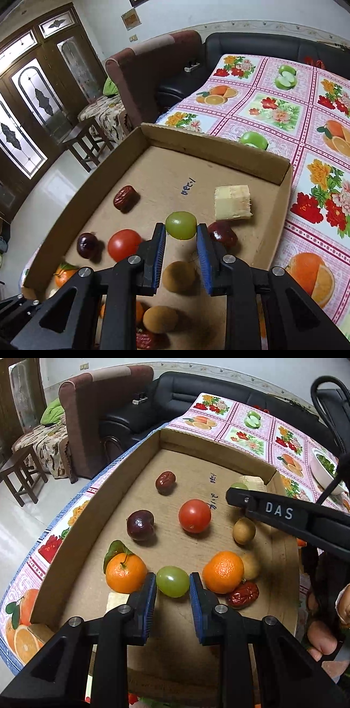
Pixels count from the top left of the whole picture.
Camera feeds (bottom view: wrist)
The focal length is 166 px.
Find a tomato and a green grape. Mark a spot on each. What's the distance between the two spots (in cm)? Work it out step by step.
Tomato: pixel (194, 516), depth ~ 15.0 cm
Green grape: pixel (173, 581), depth ~ 11.6 cm
Difference in the image plane ~ 5.4 cm
Depth difference = 15.0 - 11.6 = 3.4 cm
Straight-line distance = sqrt(difference in the image plane**2 + depth difference**2) = sqrt(5.4**2 + 3.4**2) = 6.4 cm
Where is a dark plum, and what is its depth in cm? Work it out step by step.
Pixel: (140, 525)
Edge pixels: (140, 510), (140, 542)
Span in pixels = 542 - 510 = 32 px
True span ~ 3.0 cm
Distance = focal length * true span / span in pixels = 166 * 3.0 / 32 = 15.6 cm
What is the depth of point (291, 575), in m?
0.129
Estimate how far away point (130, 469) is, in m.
0.190
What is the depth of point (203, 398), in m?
0.361
